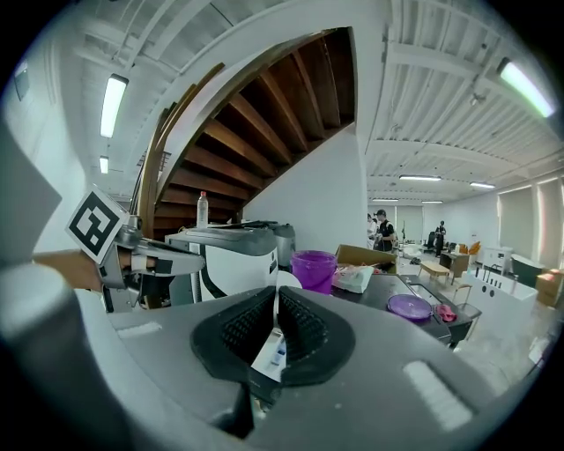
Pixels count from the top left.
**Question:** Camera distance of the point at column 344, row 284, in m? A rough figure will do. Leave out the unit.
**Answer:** 0.5

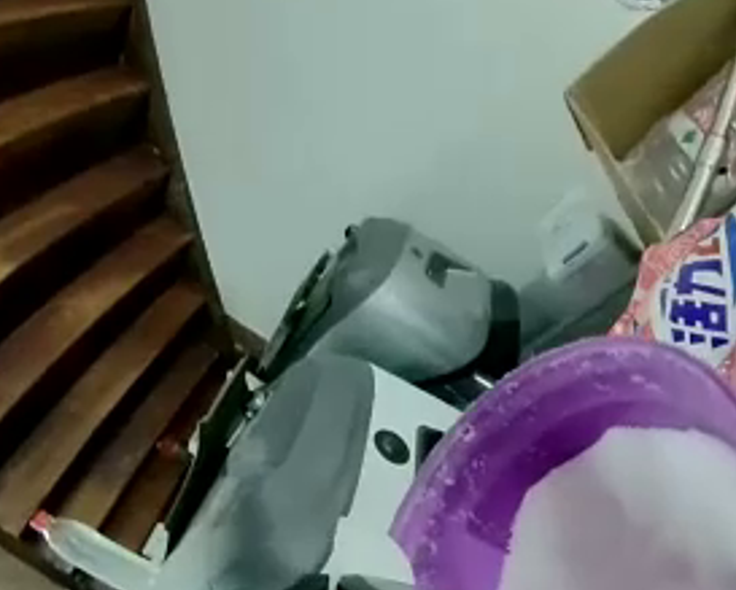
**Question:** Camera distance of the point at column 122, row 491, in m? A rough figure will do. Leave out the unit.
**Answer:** 1.2

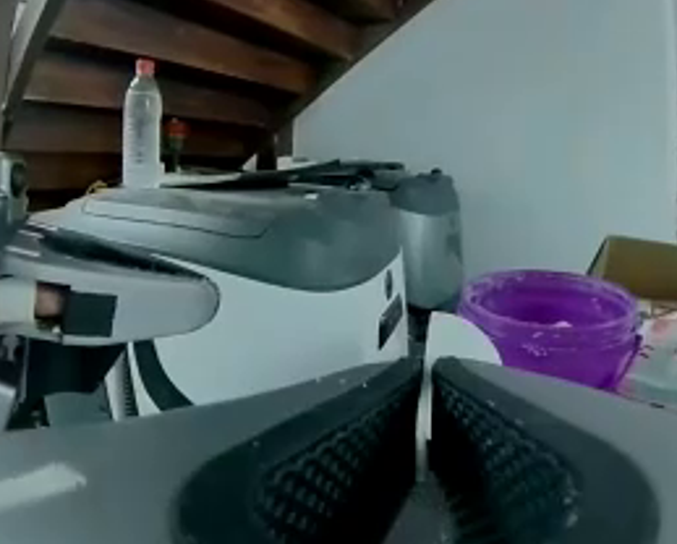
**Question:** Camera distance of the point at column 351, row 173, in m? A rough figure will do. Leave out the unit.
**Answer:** 0.7

